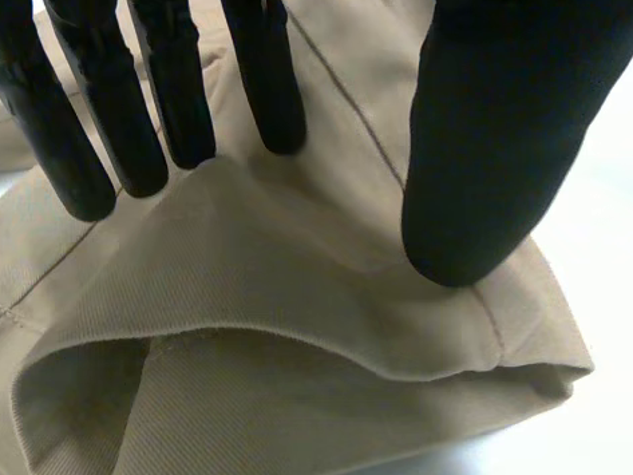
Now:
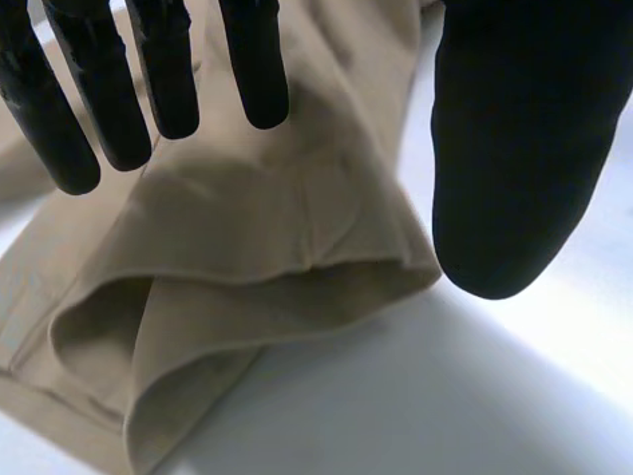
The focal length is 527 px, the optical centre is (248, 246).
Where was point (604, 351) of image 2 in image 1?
out of view
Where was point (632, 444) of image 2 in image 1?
out of view
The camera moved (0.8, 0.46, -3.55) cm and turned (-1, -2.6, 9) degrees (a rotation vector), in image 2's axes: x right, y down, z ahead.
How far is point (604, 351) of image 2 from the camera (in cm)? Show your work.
Same point in image 1: out of view, so can't triangulate
Depth by eye ≈ 12.5 cm
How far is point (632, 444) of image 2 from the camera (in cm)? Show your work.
Same point in image 1: out of view, so can't triangulate
Depth by eye ≈ 11.2 cm
